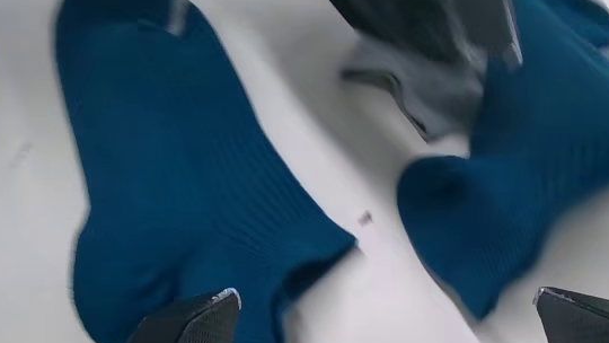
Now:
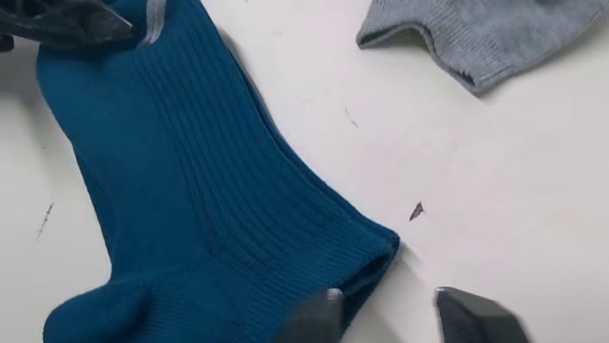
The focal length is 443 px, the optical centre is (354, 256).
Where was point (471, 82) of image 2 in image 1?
[423, 129]
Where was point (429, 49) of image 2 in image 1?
[395, 94]
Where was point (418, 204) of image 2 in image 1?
[367, 212]
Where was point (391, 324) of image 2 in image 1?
[333, 299]
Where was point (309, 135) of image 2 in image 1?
[288, 140]
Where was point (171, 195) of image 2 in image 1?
[159, 162]
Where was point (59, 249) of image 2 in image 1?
[31, 187]
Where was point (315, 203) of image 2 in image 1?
[287, 194]
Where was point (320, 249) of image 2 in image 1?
[286, 231]
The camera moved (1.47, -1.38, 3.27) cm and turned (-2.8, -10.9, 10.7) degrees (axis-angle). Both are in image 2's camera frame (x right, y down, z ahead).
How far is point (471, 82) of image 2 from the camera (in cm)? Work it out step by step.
In image 1: (423, 129)
Lens distortion: small
With the camera's turn undone = (423, 129) rotated by (2.8, 10.9, -10.7) degrees = (485, 80)
Shift in x = 485 - 471 = 14 px
Pixels from centre = 485 - 354 = 131 px
Depth = (focal length · move right - pixels from centre · move ahead) / shift = (443 · 1.47 - 131 · 3.27) / 14 = (651.21 - 428.37) / 14 = 222.84 / 14 = 15.9 cm
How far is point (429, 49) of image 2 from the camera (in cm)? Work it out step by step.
In image 1: (395, 94)
Lens distortion: small
With the camera's turn undone = (395, 94) rotated by (2.8, 10.9, -10.7) degrees = (449, 51)
Shift in x = 449 - 429 = 20 px
Pixels from centre = 449 - 354 = 95 px
Depth = (focal length · move right - pixels from centre · move ahead) / shift = (443 · 1.47 - 95 · 3.27) / 20 = (651.21 - 310.65) / 20 = 340.56 / 20 = 17.0 cm
